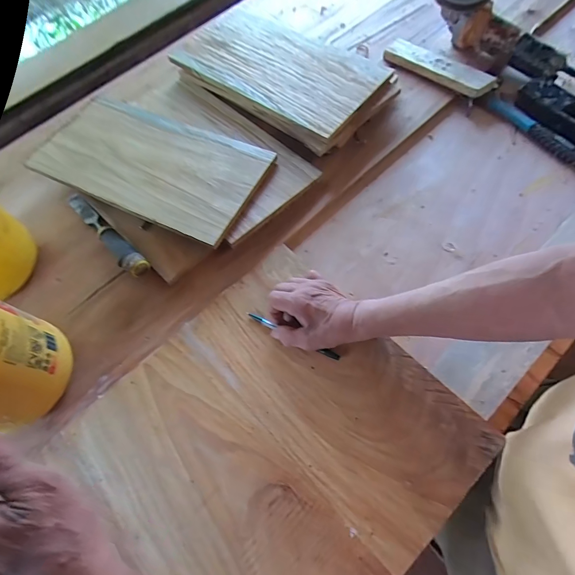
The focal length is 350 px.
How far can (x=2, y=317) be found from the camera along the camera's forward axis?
0.42 m

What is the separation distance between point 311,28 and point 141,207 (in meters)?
0.66

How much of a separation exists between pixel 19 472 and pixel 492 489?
51.2cm

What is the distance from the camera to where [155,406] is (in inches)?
19.45

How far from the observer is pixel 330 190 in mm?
618

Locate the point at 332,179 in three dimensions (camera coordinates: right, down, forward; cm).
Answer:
(7.9, -19.1, 62.3)

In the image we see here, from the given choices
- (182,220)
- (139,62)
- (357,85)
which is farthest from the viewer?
(139,62)

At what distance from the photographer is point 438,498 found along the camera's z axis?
0.42 meters

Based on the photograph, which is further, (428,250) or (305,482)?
(428,250)

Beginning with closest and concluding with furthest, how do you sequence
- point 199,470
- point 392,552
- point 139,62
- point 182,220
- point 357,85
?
point 392,552, point 199,470, point 182,220, point 357,85, point 139,62

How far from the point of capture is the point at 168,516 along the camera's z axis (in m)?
0.44

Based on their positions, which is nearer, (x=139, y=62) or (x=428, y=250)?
(x=428, y=250)

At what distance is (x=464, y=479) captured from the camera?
42.8 centimetres

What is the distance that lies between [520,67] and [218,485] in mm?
918

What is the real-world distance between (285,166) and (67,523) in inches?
22.11

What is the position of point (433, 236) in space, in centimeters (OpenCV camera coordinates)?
(24.3, -8.5, 58.7)

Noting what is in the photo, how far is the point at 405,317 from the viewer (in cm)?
42.0

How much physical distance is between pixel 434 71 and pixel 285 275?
1.755 feet

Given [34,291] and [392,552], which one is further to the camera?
[34,291]

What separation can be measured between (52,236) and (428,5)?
38.15 inches

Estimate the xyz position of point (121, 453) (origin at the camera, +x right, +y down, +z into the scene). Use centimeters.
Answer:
(-22.3, 22.3, 47.3)

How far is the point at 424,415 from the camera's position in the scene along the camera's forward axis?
0.46 metres

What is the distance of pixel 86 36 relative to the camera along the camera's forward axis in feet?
2.98
